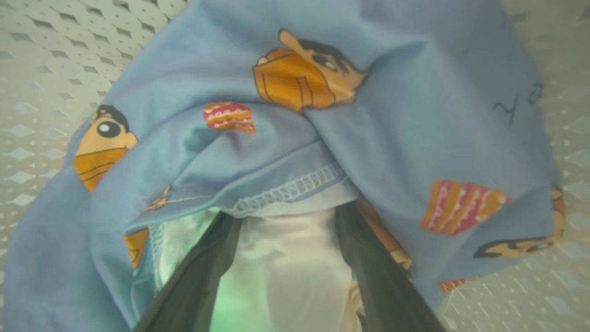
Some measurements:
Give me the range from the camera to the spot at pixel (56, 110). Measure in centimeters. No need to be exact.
That's 12 centimeters.
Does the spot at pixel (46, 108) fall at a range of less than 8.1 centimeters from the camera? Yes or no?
no
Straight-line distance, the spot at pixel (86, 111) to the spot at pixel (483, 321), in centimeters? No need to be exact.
It's about 30 centimeters.
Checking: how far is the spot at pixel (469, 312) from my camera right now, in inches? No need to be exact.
6 inches, roughly.
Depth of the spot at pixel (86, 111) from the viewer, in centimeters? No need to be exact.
Maybe 13 centimeters.
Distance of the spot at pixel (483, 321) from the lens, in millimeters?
Around 161 millimeters.
